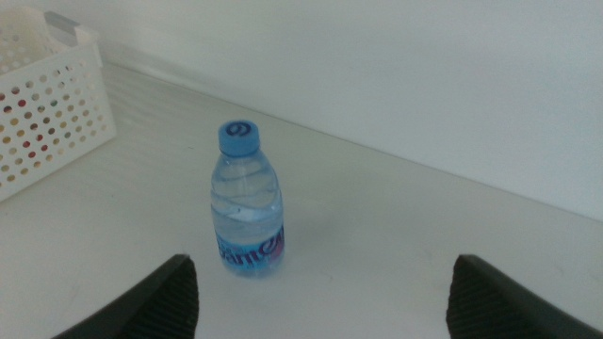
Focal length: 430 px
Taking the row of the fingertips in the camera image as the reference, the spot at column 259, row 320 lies below it.
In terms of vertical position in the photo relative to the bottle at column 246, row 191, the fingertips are further down.
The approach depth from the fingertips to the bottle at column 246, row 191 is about 0.20 meters.
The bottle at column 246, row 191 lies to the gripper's left.
